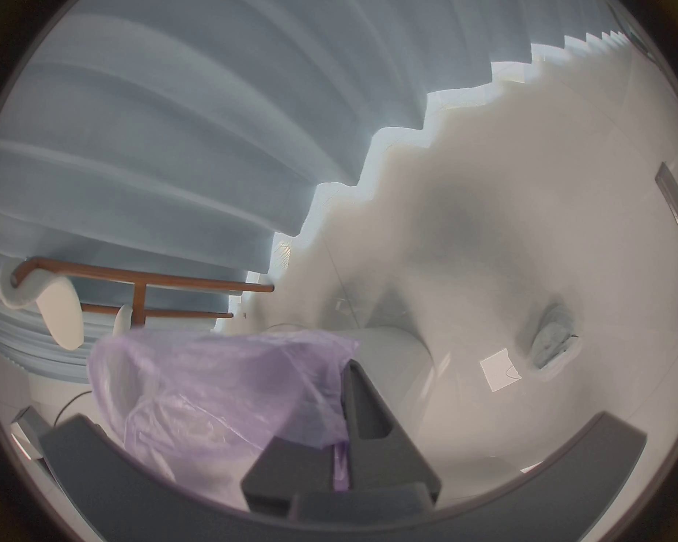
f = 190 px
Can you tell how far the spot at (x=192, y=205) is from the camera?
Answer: The depth of the spot at (x=192, y=205) is 0.353 m.
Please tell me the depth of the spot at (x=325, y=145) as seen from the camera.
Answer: The spot at (x=325, y=145) has a depth from the camera of 0.296 m.
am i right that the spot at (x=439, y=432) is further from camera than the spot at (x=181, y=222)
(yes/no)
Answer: No
